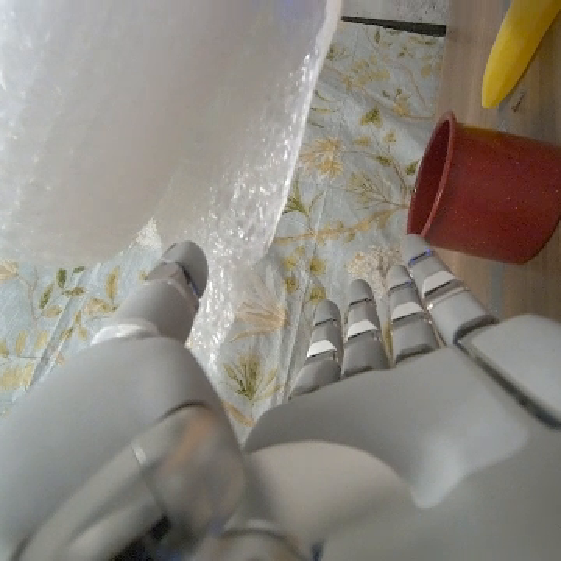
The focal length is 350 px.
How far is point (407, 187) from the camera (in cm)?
62.6
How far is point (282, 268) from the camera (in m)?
0.550
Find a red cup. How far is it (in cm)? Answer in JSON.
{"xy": [493, 192], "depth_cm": 21.6}
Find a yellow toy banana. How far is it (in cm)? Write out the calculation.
Pixel: (521, 49)
Edge pixels: (496, 36), (532, 58)
Apparent span = √((532 − 496)² + (58 − 36)²) = 42 px
True span ≈ 3.5 cm
Depth = focal length × true span / apparent span = 350 × 3.5 / 42 = 29.2 cm
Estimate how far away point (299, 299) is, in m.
0.531
